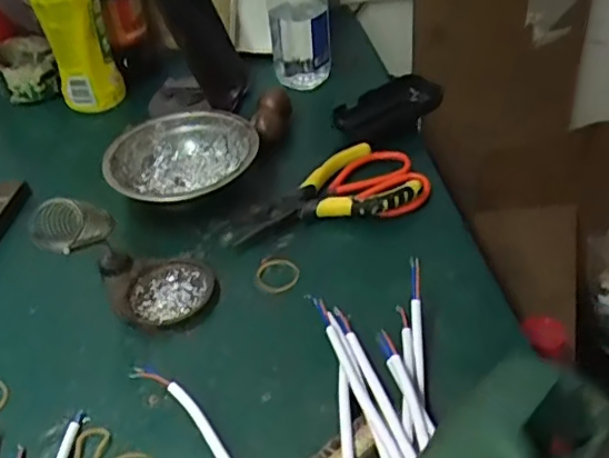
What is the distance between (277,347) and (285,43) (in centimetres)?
34.8

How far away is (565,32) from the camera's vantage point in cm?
73.4

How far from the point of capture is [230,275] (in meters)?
0.462

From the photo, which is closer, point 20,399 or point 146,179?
point 20,399

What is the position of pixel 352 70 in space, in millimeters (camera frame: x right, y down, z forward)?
(50, -164, 649)

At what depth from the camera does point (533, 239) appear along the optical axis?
97.2 cm

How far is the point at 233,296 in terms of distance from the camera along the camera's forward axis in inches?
17.70

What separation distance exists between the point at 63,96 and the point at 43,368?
1.113 feet

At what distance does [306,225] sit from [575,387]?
12.61 inches

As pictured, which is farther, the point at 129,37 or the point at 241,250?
the point at 129,37

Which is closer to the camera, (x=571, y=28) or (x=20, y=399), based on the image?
(x=20, y=399)

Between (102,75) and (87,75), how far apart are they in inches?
0.59

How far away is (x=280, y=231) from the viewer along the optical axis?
1.609 feet

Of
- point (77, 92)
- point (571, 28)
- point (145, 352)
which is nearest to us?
point (145, 352)

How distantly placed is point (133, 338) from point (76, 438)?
3.00 inches

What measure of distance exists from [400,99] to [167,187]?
0.232 m

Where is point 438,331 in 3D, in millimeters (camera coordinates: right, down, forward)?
(86, 66, 401)

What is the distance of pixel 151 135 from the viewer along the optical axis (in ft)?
1.805

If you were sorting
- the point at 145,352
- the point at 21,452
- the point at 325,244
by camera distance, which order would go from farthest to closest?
the point at 325,244
the point at 145,352
the point at 21,452

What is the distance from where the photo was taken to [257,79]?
26.66 inches

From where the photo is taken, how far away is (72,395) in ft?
1.297

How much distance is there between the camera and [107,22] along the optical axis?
636mm

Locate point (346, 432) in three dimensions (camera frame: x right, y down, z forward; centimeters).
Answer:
(2.3, 11.1, 33.9)
